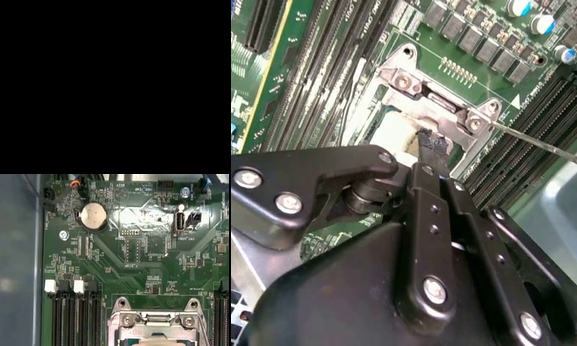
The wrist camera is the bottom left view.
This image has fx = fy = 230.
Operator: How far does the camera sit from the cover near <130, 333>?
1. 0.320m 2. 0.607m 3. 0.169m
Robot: 3
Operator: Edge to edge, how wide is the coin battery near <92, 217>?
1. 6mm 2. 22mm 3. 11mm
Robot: 2
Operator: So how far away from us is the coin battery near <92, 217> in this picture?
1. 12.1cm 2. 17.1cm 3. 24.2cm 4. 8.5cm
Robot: 2
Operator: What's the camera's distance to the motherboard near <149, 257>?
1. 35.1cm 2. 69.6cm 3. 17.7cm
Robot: 3
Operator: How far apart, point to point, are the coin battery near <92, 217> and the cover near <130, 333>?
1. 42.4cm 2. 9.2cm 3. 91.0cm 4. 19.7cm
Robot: 2
